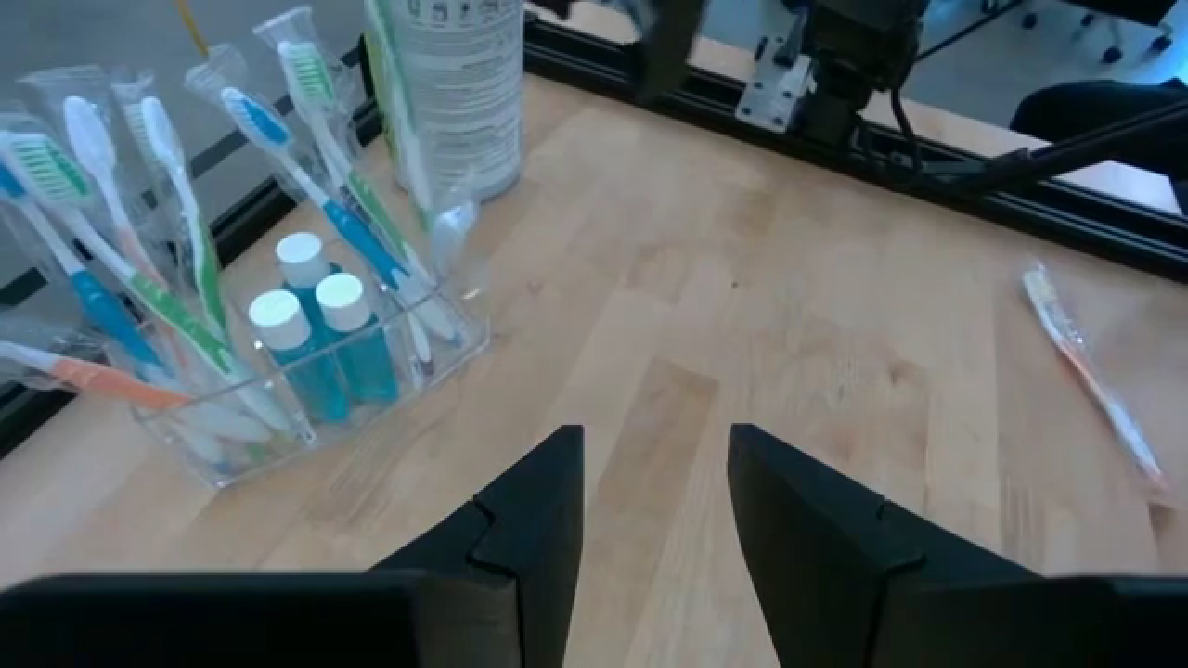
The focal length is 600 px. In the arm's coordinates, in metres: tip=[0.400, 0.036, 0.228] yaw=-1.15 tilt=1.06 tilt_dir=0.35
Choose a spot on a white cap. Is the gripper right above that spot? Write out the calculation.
White cap: pixel (279, 318)
Where the gripper would land: below the picture
Gap right in the picture ≈ -0.144 m
Gap up in the picture ≈ 0.133 m
Picture right, in the arm's axes = (cos(yaw), sin(yaw)) = (cos(-1.15), sin(-1.15)) = (0.408, -0.913)
Picture up, in the arm's axes = (-sin(yaw), cos(yaw)) = (0.913, 0.408)
Move = gap right × picture right + gap up × picture up = -0.144 × (0.408, -0.913) + 0.133 × (0.913, 0.408) = (0.063, 0.186) m
Target = tip + move = (0.400, 0.036) + (0.063, 0.186) = (0.463, 0.222) m
Distance to move = √(0.063² + 0.186²) = 0.196 m
Lined up (within 0.02 m)? 0.196 ≥ 0.02, so no
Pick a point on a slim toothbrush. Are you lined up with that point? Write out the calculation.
Slim toothbrush: pixel (262, 127)
Where the gripper would land: below the picture
Gap right in the picture ≈ -0.154 m
Gap up in the picture ≈ 0.187 m
Picture right, in the arm's axes = (cos(yaw), sin(yaw)) = (cos(-1.15), sin(-1.15)) = (0.408, -0.913)
Picture up, in the arm's axes = (-sin(yaw), cos(yaw)) = (0.913, 0.408)
Move = gap right × picture right + gap up × picture up = -0.154 × (0.408, -0.913) + 0.187 × (0.913, 0.408) = (0.108, 0.217) m
Target = tip + move = (0.400, 0.036) + (0.108, 0.217) = (0.508, 0.253) m
Distance to move = √(0.108² + 0.217²) = 0.242 m
Lined up (within 0.02 m)? 0.242 ≥ 0.02, so no
